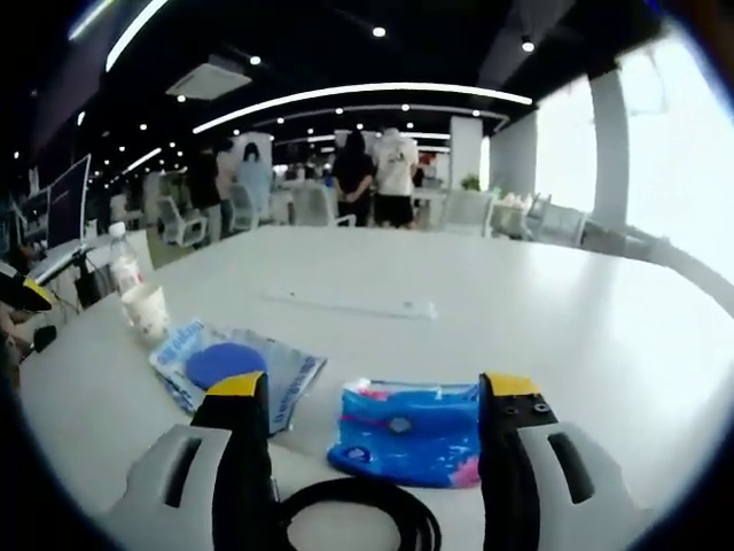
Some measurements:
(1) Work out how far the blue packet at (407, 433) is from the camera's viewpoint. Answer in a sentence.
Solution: The blue packet at (407, 433) lies at roughly 14.9 centimetres from the camera.
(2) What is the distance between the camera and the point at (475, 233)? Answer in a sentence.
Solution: Looking through the camera, the point at (475, 233) is about 193.2 centimetres away.
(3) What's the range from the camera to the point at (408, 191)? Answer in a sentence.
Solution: Looking through the camera, the point at (408, 191) is about 241.8 centimetres away.
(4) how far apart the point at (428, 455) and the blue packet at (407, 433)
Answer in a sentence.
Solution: Between the point at (428, 455) and the blue packet at (407, 433), the distance is 2.4 centimetres.
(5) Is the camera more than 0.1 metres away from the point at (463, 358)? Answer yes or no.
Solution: yes
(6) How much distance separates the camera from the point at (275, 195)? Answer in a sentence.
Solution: In this image, the depth of the point at (275, 195) is roughly 297.0 centimetres.
